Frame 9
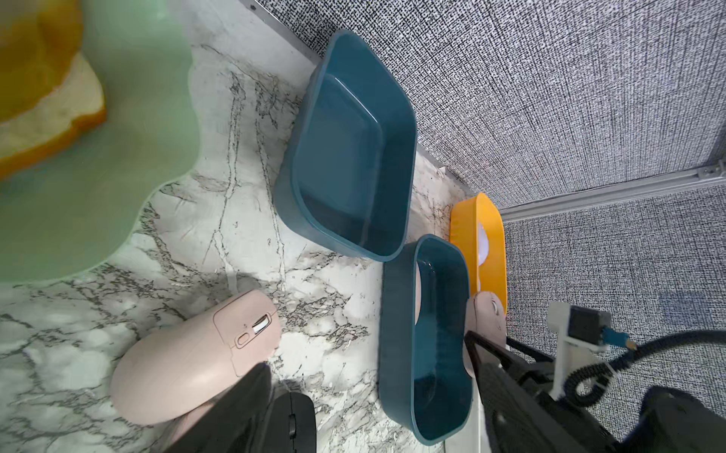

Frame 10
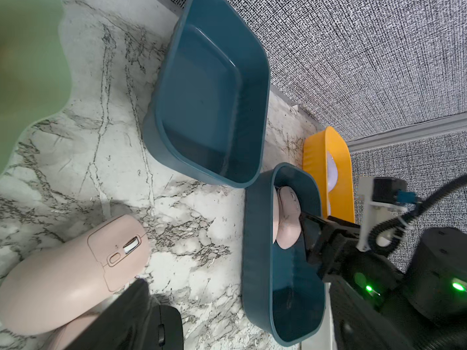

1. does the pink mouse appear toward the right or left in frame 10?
Left
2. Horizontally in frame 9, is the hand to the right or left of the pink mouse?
Right
